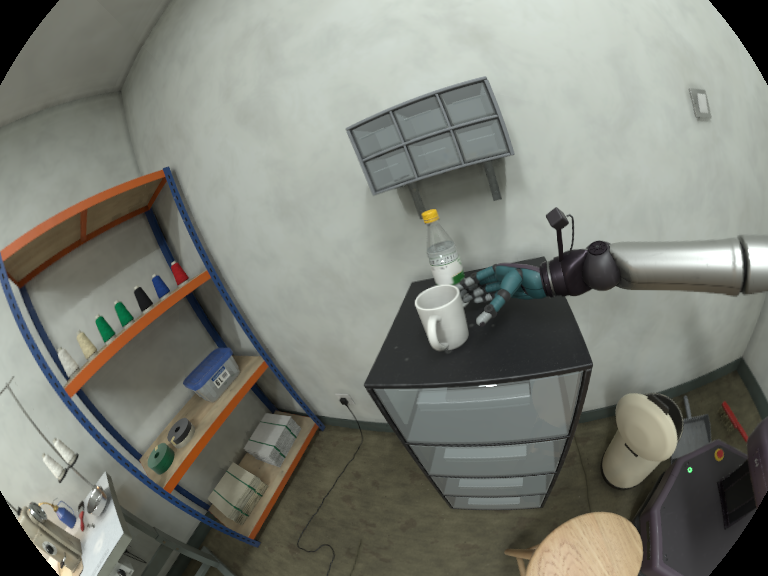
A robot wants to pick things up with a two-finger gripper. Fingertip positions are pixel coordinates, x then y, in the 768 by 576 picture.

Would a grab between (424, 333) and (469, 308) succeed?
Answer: Yes

